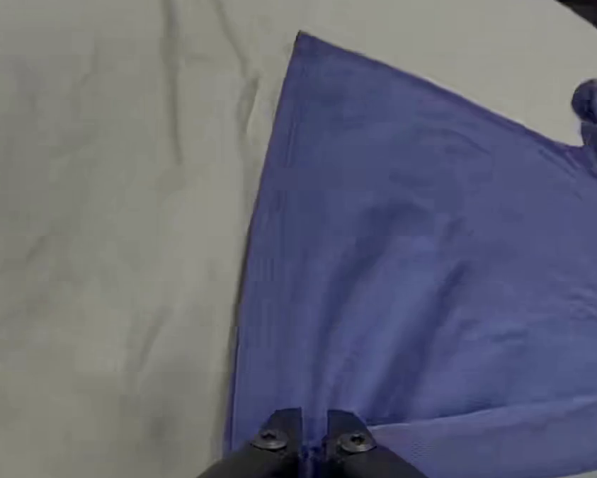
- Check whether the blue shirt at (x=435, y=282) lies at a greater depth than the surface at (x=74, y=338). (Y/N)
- Y
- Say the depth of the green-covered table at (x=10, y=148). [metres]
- Its depth is about 0.236 metres.
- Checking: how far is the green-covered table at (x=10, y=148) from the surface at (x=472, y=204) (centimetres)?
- About 35.1 centimetres.
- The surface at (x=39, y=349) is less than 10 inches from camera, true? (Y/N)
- Y
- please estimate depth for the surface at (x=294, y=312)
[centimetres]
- Maybe 22.4 centimetres.
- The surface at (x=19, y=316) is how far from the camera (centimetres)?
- Estimated at 19.5 centimetres.
